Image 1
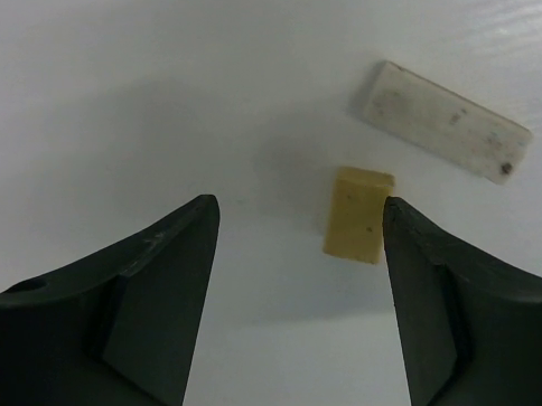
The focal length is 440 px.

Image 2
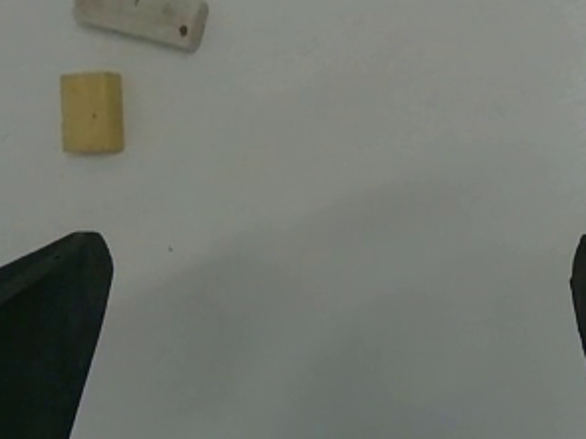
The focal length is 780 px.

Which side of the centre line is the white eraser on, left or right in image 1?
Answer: right
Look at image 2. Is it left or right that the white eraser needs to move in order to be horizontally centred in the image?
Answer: right
